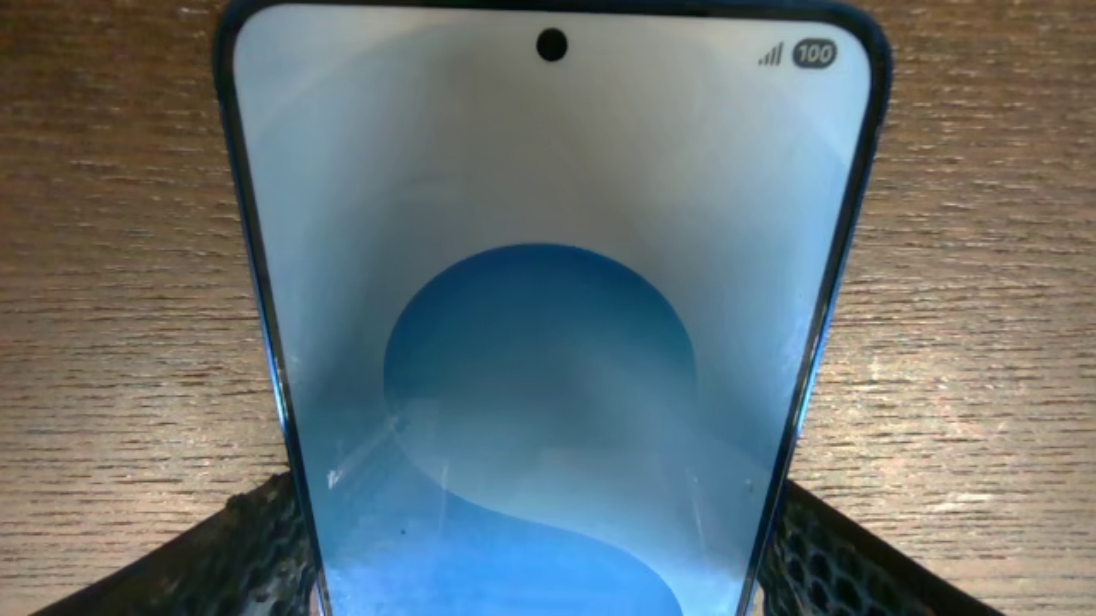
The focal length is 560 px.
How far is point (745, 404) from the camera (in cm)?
7.4
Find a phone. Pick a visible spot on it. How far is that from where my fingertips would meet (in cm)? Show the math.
Where the fingertips would meet: at (543, 506), depth ≈ 9.5 cm
Phone: at (550, 178), depth ≈ 6.2 cm
Ahead = object depth - fingertip depth = 6.2 - 9.5 = -3.3 cm
Right of the fingertips ≈ 0.1 cm
Down from the fingertips ≈ -4.8 cm
Straight-line distance = √(ahead² + right² + down²) = √((-3.3)² + 0.1² + (-4.8)²) = 5.8 cm
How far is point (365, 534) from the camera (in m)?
0.08
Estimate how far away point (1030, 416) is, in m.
0.09
